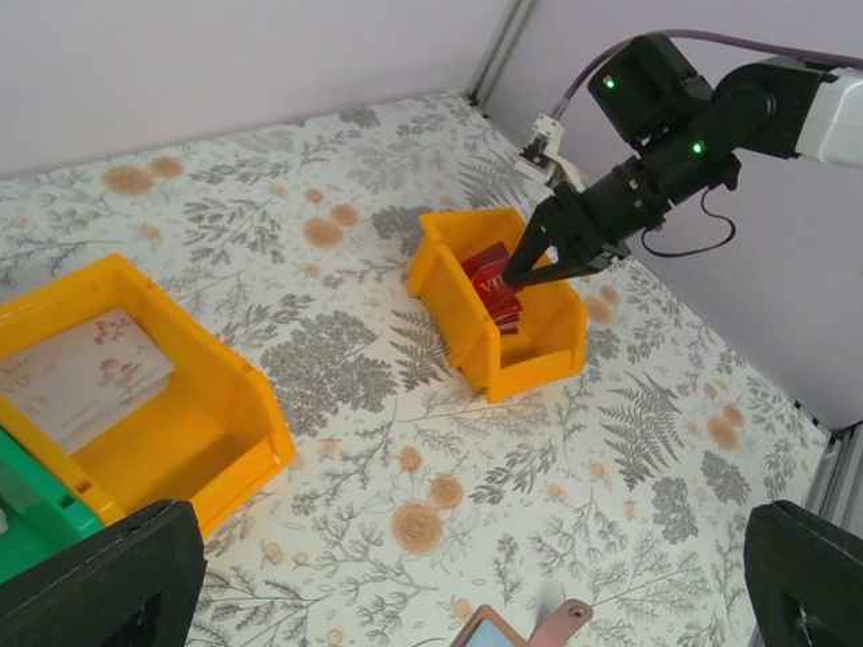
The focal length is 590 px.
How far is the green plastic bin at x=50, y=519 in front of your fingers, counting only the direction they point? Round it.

approx. 6 inches

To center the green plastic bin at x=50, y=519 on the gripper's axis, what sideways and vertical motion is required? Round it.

left 9 inches, down 6 inches

